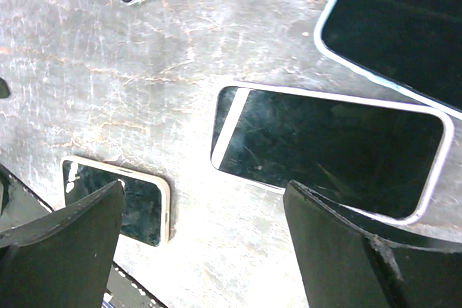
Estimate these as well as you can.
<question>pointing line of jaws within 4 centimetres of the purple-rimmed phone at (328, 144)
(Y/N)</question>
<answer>N.</answer>
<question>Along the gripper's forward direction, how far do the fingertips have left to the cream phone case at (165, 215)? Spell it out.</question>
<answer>Four centimetres.</answer>
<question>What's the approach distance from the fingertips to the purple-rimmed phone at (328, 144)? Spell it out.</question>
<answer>Four centimetres.</answer>
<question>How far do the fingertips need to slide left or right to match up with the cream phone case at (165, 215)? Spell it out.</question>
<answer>Left: four centimetres.</answer>
